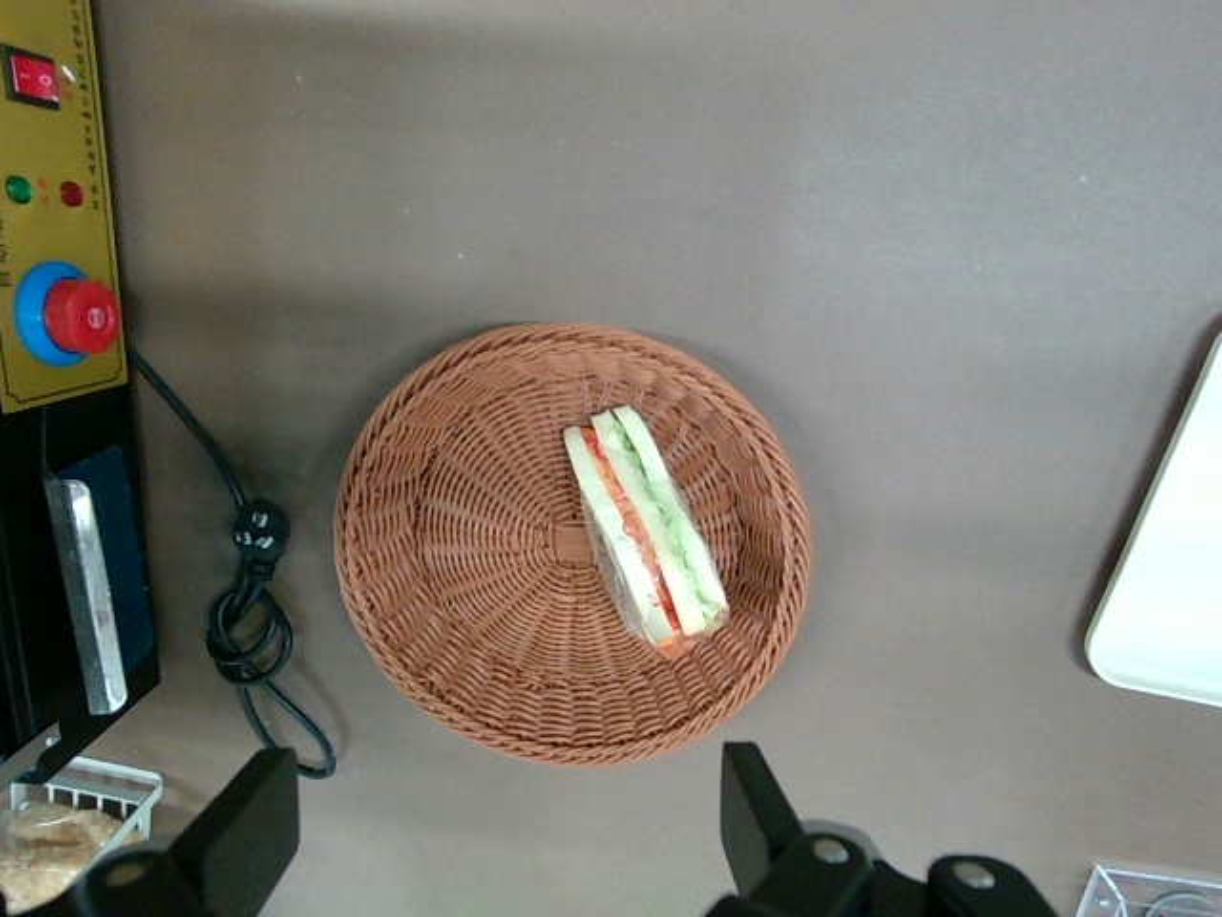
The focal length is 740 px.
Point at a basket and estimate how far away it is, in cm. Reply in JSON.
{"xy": [457, 575], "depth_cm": 51.0}
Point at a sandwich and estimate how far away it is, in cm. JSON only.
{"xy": [648, 532], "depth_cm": 40.5}
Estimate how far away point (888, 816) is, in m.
0.557
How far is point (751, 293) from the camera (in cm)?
45.4
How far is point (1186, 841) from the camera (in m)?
0.548
